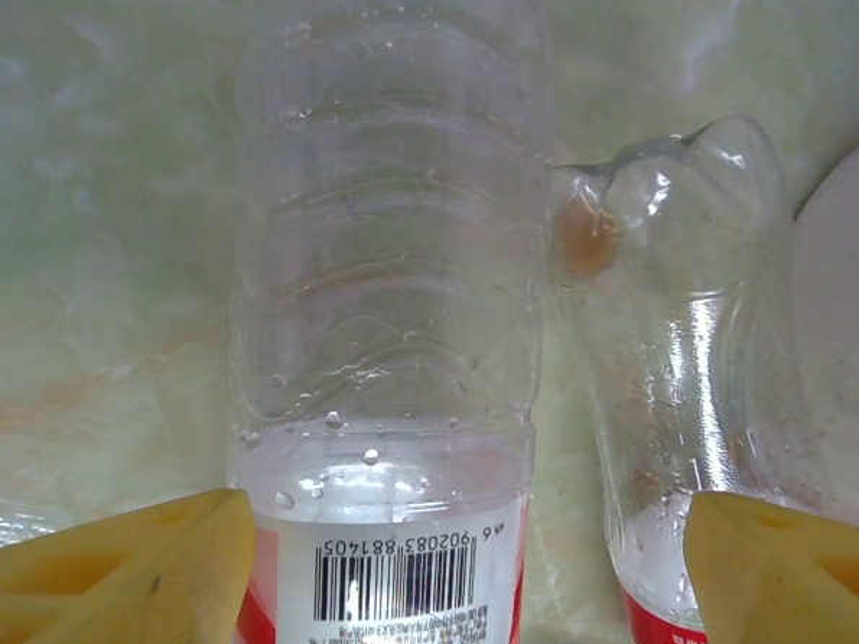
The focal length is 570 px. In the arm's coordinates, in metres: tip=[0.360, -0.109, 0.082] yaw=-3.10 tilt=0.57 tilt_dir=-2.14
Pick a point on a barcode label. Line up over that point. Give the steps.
Barcode label: at (393, 582)
Going straight down, the gripper lands at: (459, 475)
Error right in the picture ~ -0.012 m
Error up in the picture ~ -0.018 m
Picture right, in the arm's axes = (cos(yaw), sin(yaw)) = (cos(-3.10), sin(-3.10)) = (-0.999, -0.042)
Picture up, in the arm's axes = (-sin(yaw), cos(yaw)) = (0.042, -0.999)
Move = error right * picture right + error up * picture up = -0.012 * (-0.999, -0.042) + (-0.018) * (0.042, -0.999) = (0.011, 0.018) m
Goal = tip + move = (0.360, -0.109) + (0.011, 0.018) = (0.371, -0.091) m
Distance to move = sqrt(0.011**2 + 0.018**2) = 0.021 m
Lined up before moving (within 0.02 m)? 0.021 >= 0.02, so no
